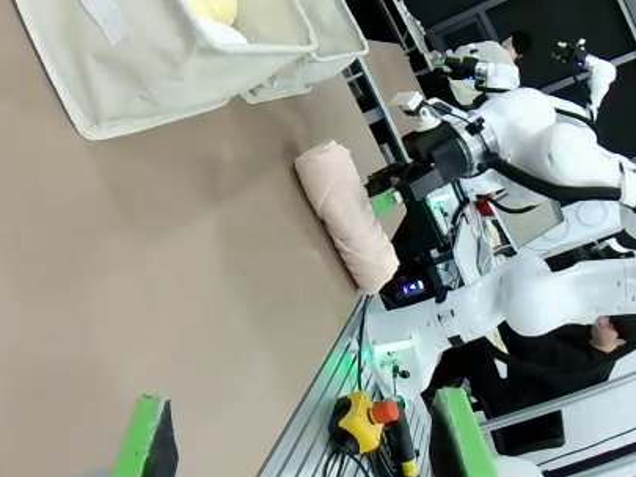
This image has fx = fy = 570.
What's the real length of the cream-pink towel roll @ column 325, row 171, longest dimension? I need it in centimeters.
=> 21.2 centimeters
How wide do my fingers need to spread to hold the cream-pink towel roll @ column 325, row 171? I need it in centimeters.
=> 6.6 centimeters
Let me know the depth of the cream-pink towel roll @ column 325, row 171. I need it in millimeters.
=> 746 millimeters
